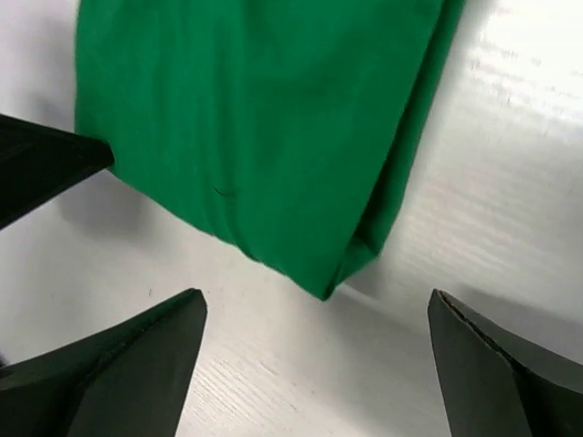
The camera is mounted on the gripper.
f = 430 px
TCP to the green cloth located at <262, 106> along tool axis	6.2 centimeters
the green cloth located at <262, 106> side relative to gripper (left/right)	left
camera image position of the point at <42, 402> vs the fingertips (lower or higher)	lower
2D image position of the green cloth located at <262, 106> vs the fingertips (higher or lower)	higher
